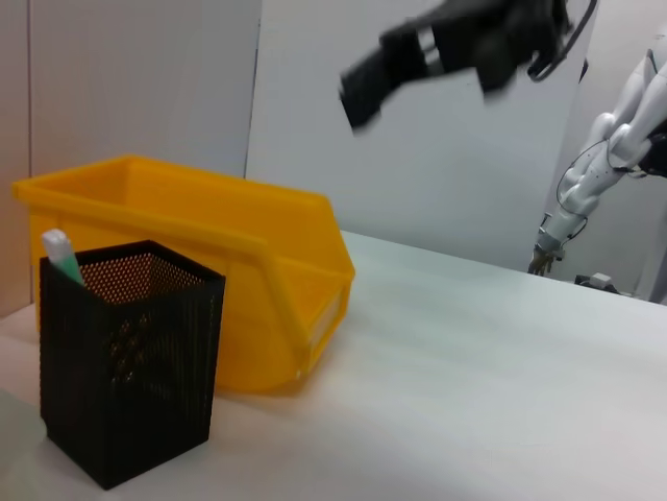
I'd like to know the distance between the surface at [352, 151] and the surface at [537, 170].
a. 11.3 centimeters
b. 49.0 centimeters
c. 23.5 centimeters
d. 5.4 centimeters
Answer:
c. 23.5 centimeters
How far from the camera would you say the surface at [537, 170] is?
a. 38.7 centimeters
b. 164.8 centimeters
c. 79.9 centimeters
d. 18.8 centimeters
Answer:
c. 79.9 centimeters
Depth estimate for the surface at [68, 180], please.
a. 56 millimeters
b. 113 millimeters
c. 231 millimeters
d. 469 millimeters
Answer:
d. 469 millimeters
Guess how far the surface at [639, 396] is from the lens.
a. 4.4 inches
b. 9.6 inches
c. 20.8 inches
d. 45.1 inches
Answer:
c. 20.8 inches
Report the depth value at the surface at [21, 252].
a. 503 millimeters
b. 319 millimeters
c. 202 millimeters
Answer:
a. 503 millimeters
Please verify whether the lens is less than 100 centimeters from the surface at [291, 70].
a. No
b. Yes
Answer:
b. Yes
